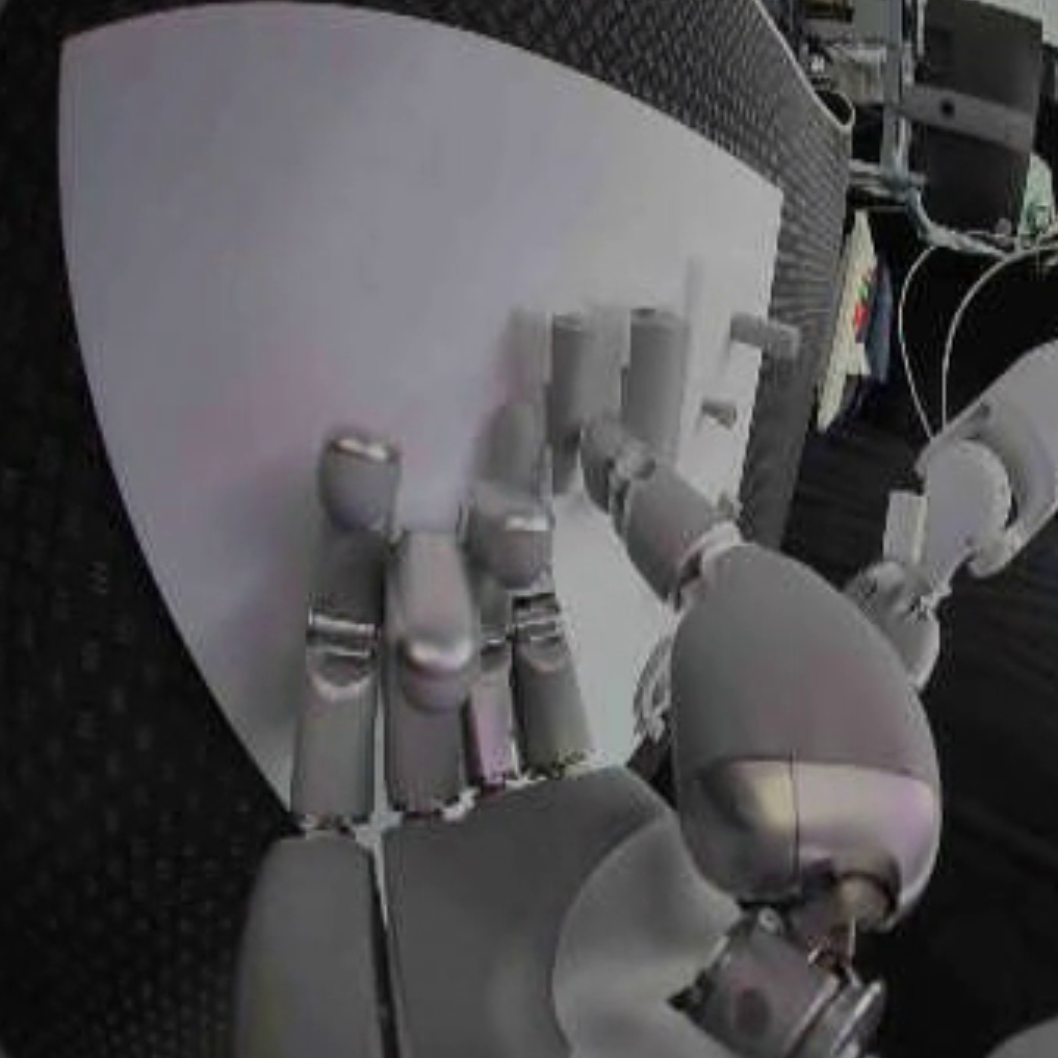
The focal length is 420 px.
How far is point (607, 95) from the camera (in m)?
0.12
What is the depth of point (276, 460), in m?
0.08
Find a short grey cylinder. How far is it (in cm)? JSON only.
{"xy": [653, 382], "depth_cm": 15.1}
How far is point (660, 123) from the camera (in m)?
0.15
